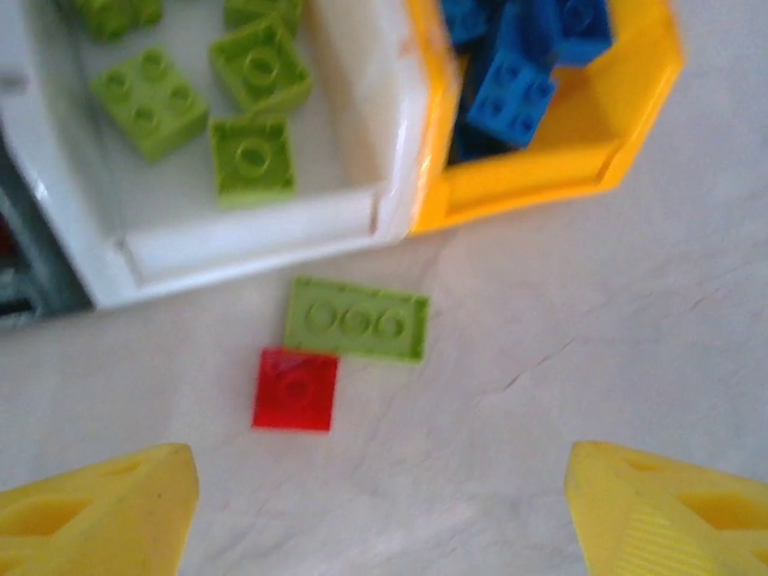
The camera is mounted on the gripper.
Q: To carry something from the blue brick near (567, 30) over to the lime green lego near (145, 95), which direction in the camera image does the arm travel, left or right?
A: left
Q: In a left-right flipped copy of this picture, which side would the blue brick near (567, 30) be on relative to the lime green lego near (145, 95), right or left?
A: left
